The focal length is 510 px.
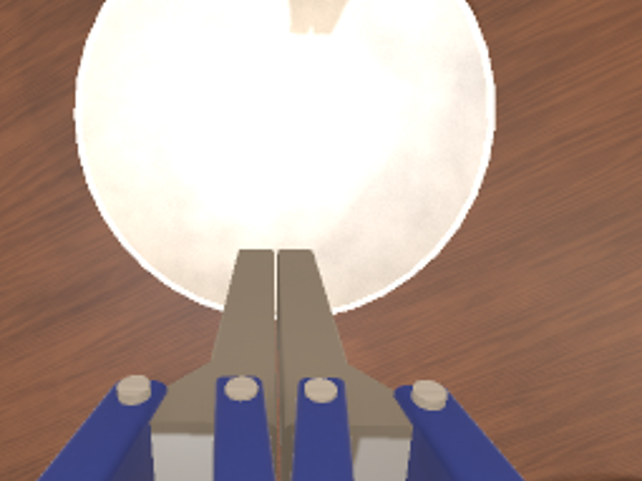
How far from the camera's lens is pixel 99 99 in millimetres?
217

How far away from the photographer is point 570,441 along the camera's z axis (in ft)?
1.154

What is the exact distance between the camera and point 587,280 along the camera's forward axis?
0.308 m

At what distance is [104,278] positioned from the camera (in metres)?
0.285

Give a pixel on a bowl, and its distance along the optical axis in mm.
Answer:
(285, 101), 251 mm

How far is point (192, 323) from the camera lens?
0.985ft

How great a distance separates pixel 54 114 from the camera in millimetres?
247
